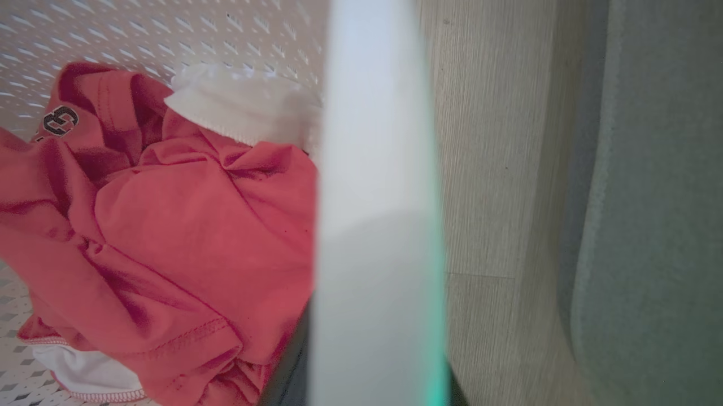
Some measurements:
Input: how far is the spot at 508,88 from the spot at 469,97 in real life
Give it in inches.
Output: 1.6 inches
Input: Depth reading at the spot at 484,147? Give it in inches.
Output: 11.8 inches
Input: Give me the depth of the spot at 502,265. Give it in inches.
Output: 11.8 inches
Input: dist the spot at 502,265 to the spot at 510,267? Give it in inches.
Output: 0.3 inches
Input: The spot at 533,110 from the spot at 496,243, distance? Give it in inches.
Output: 5.7 inches
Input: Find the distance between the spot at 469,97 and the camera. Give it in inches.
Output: 11.8 inches
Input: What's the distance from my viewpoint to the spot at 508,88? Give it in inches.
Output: 11.5 inches
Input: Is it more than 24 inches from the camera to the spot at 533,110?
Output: no
